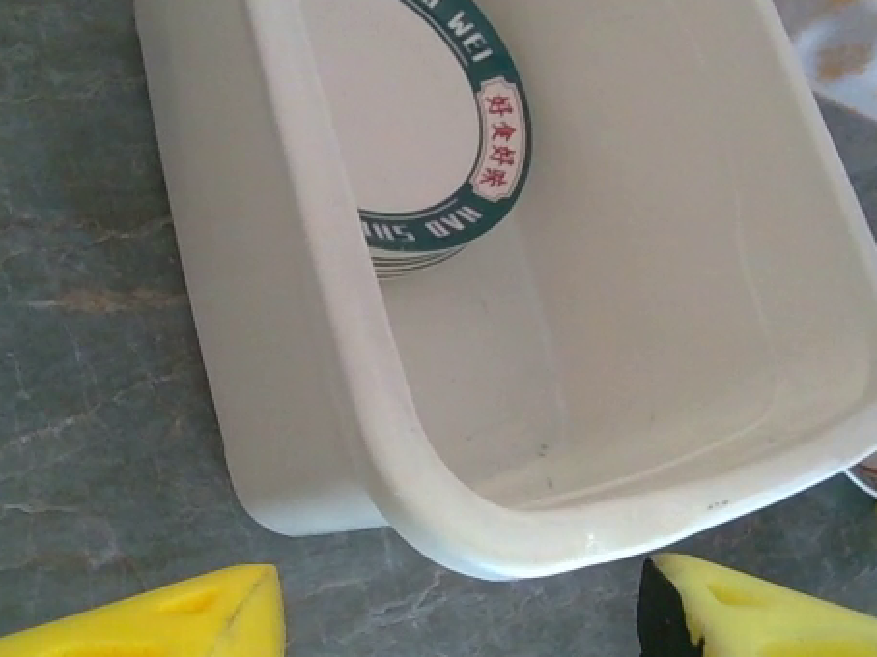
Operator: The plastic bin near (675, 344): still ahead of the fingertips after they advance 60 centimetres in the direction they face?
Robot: No.
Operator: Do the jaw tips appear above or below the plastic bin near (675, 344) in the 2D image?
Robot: Below.
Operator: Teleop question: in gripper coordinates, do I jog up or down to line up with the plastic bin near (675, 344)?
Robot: Down.
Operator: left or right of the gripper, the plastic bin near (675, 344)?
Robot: right
